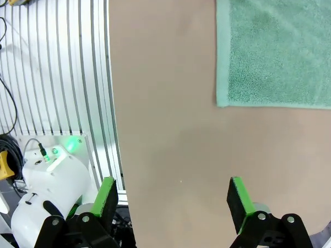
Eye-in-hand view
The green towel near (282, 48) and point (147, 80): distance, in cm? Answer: 20.7
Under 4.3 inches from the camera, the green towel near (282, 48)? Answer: no
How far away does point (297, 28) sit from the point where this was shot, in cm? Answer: 23.1
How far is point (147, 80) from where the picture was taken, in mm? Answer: 276
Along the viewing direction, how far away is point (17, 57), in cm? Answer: 39.5
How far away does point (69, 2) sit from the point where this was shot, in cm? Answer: 34.6
